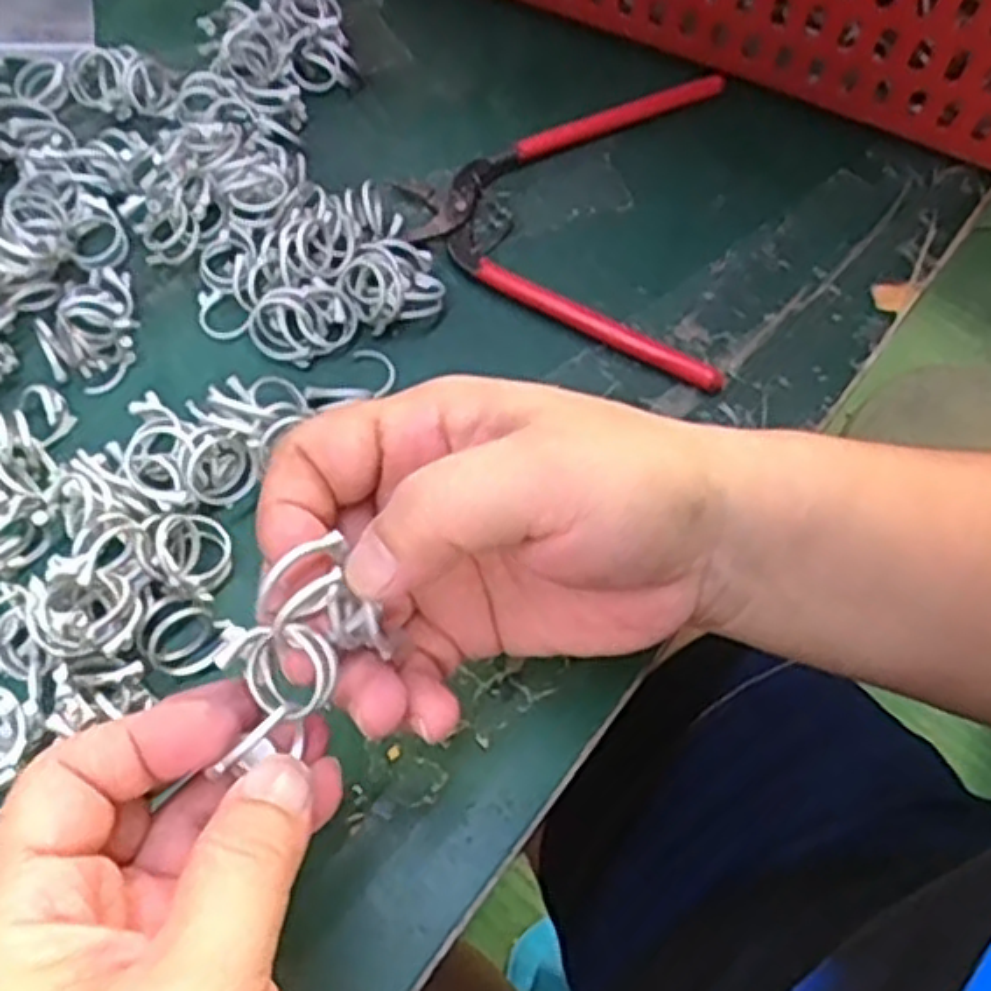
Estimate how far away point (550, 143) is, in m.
0.405
